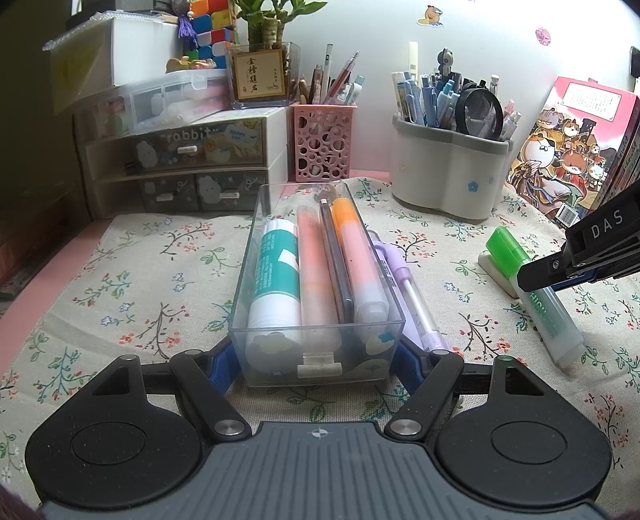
Question: Distance from camera to the spot at pixel <523, 231> minus distance to the spot at pixel <495, 278>: what is it?
Answer: About 71 millimeters

Question: What's the distance to the spot at pixel <399, 149> from the camera position?
Answer: About 288 millimeters

Question: checking depth order, the spot at pixel <159, 477> or the spot at pixel <466, 171> nearer the camera?
Answer: The spot at pixel <159, 477>

Question: What's the camera depth reading for the spot at pixel <534, 353>?
Answer: About 149 millimeters

Question: Estimate depth: the spot at pixel <484, 151>.
Answer: About 236 millimeters

Question: The spot at pixel <534, 353> from the spot at pixel <159, 477>, distance?
Answer: About 200 millimeters

Question: How far would I have to move to get from the spot at pixel <484, 151> to the spot at pixel <399, 149> in a straight line?
Answer: About 91 millimeters

